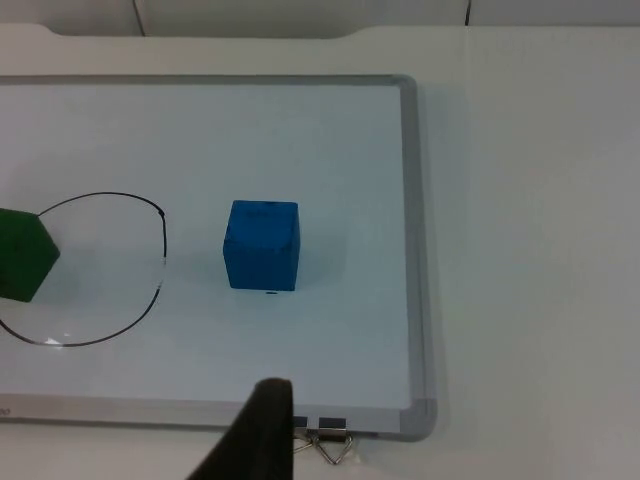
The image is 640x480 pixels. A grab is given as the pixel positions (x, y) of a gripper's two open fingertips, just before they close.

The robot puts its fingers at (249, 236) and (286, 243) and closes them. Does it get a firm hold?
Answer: No

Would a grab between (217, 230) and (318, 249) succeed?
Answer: Yes

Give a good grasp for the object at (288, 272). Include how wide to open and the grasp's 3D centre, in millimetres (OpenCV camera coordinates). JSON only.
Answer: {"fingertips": [[219, 246], [311, 253]], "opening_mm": 73, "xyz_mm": [-42, -5, 473]}

